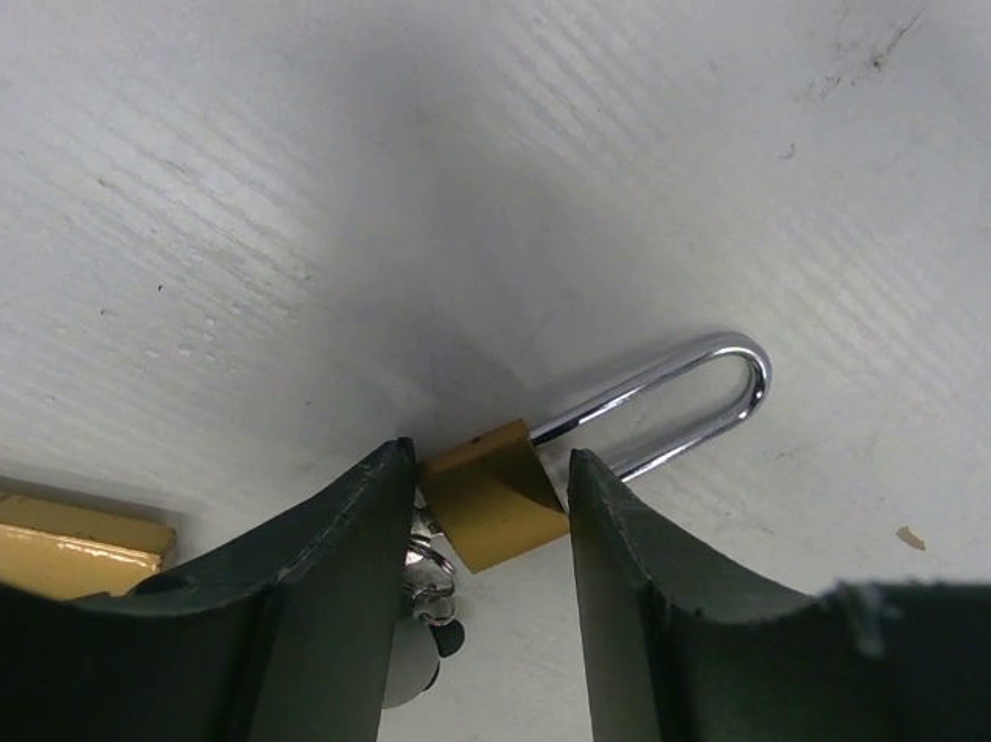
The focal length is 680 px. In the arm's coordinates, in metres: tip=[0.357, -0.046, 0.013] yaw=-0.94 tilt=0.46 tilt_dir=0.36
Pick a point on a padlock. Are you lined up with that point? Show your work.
Padlock: at (484, 483)
Spot straight below the gripper: (488, 457)
Offset right in the image ≈ -0.001 m
Offset up in the image ≈ -0.003 m
Image right, in the arm's axes = (cos(yaw), sin(yaw)) = (cos(-0.94), sin(-0.94)) = (0.590, -0.808)
Image up, in the arm's axes = (-sin(yaw), cos(yaw)) = (0.808, 0.590)
Move = offset right * image right + offset up * image up = -0.001 * (0.590, -0.808) + (-0.003) * (0.808, 0.590) = (-0.003, -0.001) m
Goal = tip + move = (0.357, -0.046) + (-0.003, -0.001) = (0.354, -0.047) m
Distance to move = sqrt((-0.003)^2 + (-0.001)^2) = 0.003 m
Lined up (within 0.02 m)? 0.003 < 0.02, so yes
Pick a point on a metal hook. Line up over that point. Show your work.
Metal hook: at (719, 346)
Spot straight below the gripper: (488, 457)
Offset right in the image ≈ 0.052 m
Offset up in the image ≈ 0.023 m
Image right, in the arm's axes = (cos(yaw), sin(yaw)) = (cos(-0.94), sin(-0.94)) = (0.590, -0.808)
Image up, in the arm's axes = (-sin(yaw), cos(yaw)) = (0.808, 0.590)
Move = offset right * image right + offset up * image up = 0.052 * (0.590, -0.808) + 0.023 * (0.808, 0.590) = (0.049, -0.028) m
Goal = tip + move = (0.357, -0.046) + (0.049, -0.028) = (0.406, -0.074) m
Distance to move = sqrt(0.049^2 + (-0.028)^2) = 0.056 m
Lined up before moving (within 0.02 m)? 0.056 >= 0.02, so no
